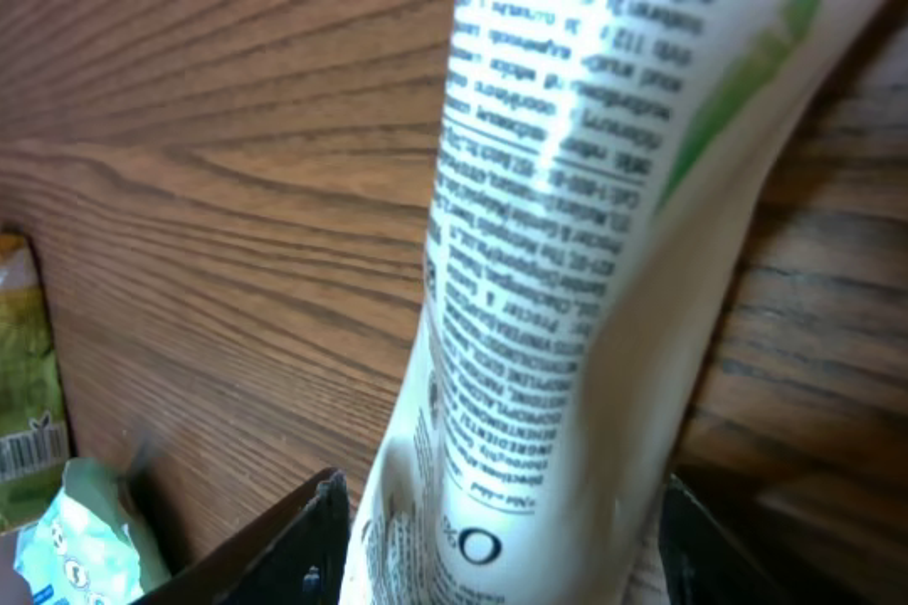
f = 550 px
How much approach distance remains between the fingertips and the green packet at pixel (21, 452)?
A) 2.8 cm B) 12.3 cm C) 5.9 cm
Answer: B) 12.3 cm
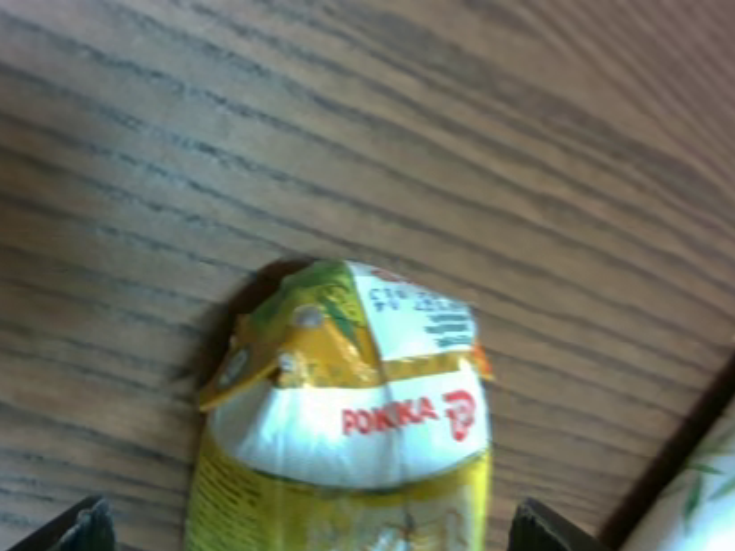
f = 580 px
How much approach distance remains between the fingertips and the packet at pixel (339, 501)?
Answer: 0.7 cm
